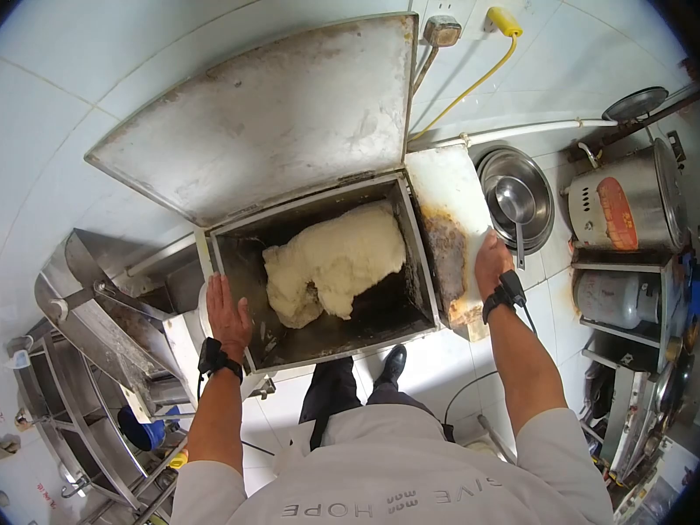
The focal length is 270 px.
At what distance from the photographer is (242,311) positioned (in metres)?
0.492

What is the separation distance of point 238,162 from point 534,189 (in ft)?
3.019

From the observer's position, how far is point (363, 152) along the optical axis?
425 mm

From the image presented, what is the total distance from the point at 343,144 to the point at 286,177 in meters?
0.115

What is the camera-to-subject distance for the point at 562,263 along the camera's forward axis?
1287mm

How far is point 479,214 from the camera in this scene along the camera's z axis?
49.5 centimetres

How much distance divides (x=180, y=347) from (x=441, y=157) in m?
0.697

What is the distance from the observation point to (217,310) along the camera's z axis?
1.566 ft

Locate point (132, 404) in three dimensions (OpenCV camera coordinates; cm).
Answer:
(-63.5, 41.8, 51.1)

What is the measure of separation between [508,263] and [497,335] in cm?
16.5

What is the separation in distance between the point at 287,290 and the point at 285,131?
1.380 ft

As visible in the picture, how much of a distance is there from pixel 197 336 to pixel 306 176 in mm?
429

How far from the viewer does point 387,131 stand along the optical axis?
1.259ft

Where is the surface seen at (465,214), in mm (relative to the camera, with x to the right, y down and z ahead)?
(231, -95, 496)

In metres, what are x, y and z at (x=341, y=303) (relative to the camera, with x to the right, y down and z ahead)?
(-0.020, 0.100, 0.648)

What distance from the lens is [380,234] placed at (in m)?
0.594

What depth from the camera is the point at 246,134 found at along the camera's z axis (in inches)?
12.04

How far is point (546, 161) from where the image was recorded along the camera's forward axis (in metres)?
1.247
